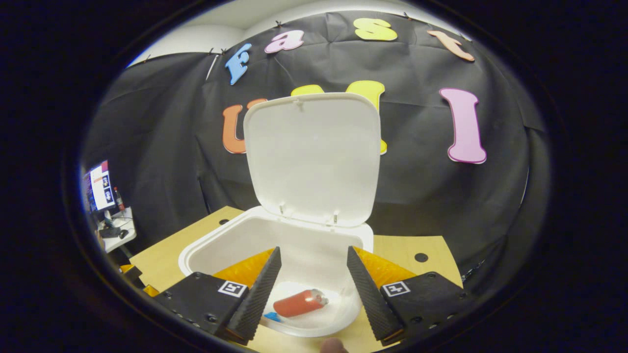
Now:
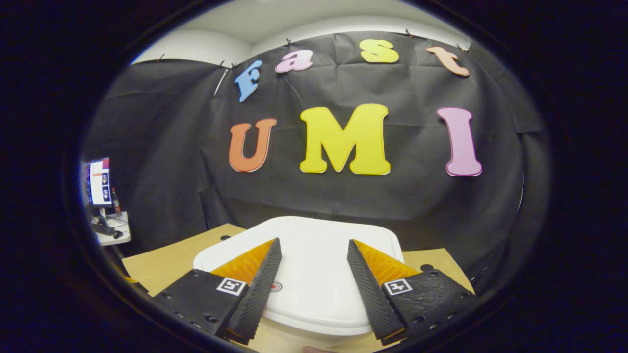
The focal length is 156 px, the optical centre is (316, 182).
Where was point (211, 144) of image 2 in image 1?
[206, 129]
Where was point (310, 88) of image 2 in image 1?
[300, 66]
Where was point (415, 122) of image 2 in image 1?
[415, 101]
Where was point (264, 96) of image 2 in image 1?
[255, 77]
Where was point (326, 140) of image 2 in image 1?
hidden
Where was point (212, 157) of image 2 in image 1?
[207, 141]
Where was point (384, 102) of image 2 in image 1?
[380, 79]
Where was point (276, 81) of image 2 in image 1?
[266, 62]
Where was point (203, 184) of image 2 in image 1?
[201, 168]
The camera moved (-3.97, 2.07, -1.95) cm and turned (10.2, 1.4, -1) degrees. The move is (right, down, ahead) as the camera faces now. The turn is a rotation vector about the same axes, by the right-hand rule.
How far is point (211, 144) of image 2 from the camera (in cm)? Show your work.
Same point in image 1: (206, 129)
Lens distortion: too large to triangulate
Depth ≈ 81.7 cm
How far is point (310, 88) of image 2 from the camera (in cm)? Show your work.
Same point in image 1: (300, 66)
Lens distortion: too large to triangulate
Depth ≈ 60.6 cm
